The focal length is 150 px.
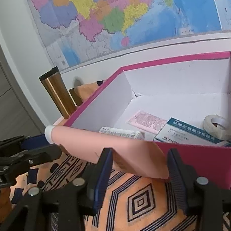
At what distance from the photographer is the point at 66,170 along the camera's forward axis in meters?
0.34

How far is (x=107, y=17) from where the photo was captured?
406mm

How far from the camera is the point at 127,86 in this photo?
444mm

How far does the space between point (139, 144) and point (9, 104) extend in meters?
1.50

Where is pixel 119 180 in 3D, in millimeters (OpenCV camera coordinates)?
(5, 118, 263)

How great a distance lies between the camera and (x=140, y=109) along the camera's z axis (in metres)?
0.41

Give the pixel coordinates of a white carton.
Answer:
(120, 133)

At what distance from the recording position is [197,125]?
0.885ft

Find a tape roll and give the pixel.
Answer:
(219, 127)

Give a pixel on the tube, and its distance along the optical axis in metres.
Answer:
(95,142), 0.147 metres

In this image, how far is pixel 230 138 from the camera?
185 mm

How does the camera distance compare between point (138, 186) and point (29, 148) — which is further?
point (138, 186)

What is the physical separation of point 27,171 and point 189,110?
323 mm

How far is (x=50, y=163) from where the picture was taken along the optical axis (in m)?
0.40

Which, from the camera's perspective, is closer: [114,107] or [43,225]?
[43,225]

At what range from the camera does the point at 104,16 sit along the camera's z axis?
0.41 metres

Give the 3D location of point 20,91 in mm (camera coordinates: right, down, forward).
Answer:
(-928, -225, 1280)

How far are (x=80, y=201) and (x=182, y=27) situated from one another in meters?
0.39

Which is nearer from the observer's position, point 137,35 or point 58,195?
point 58,195

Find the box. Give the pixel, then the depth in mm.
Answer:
[207, 162], 132 mm

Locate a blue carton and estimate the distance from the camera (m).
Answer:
(185, 132), 0.211 m

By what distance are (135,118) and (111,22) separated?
0.990ft
